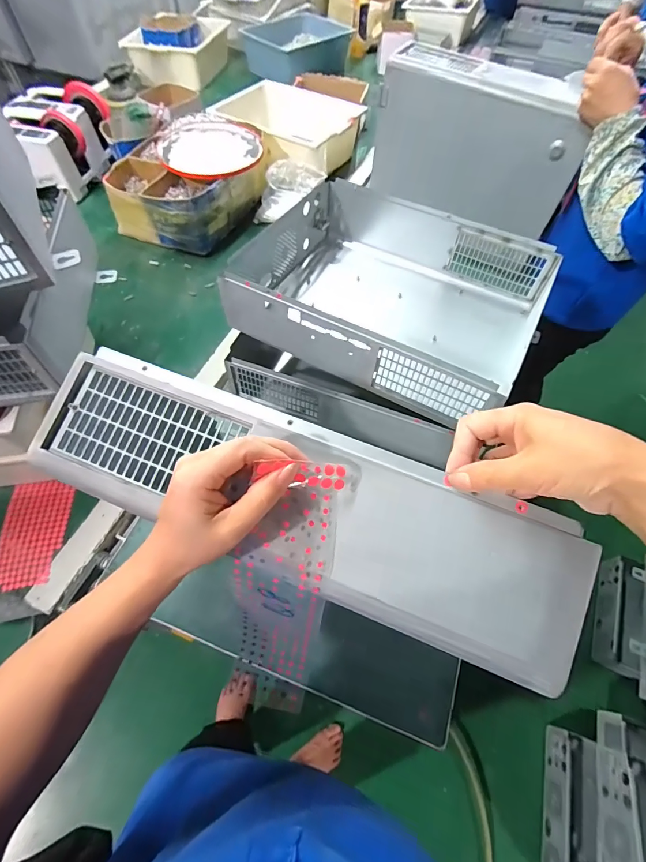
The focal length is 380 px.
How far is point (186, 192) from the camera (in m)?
0.85
